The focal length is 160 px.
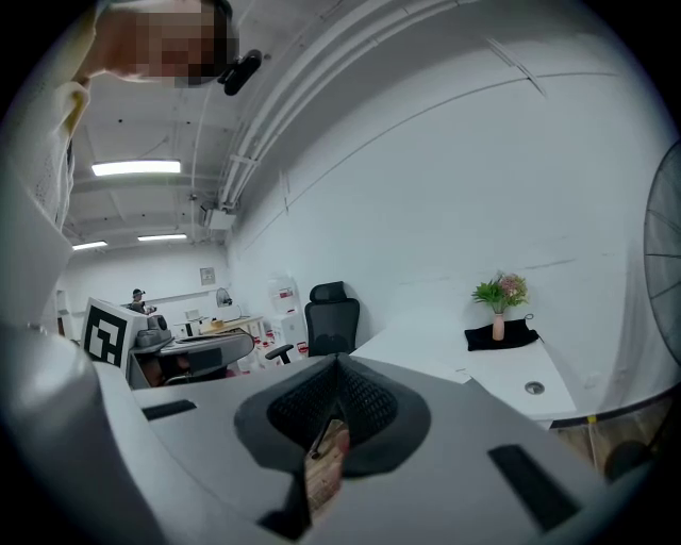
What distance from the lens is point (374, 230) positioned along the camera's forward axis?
1.063 metres

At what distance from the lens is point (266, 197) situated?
2.132 m

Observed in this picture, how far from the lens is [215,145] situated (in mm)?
1669

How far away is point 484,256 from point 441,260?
0.757 ft

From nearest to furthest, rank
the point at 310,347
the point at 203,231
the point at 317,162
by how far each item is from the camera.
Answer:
the point at 310,347
the point at 317,162
the point at 203,231

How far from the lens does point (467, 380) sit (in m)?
0.381

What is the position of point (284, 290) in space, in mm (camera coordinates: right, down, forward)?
(-618, 179, 1703)

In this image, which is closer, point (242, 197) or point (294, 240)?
point (294, 240)

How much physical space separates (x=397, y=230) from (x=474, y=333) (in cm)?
72.2

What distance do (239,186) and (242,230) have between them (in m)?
1.435

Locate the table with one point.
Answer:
(500, 366)

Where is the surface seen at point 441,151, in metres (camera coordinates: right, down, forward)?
(0.570, -0.696, 0.692)

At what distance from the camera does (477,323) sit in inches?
26.99

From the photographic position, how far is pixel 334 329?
119.7 cm

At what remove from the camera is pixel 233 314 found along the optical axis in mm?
2262

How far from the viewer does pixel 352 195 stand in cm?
114.4

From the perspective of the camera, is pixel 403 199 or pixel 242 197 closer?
pixel 403 199

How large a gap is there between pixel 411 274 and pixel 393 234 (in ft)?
0.895
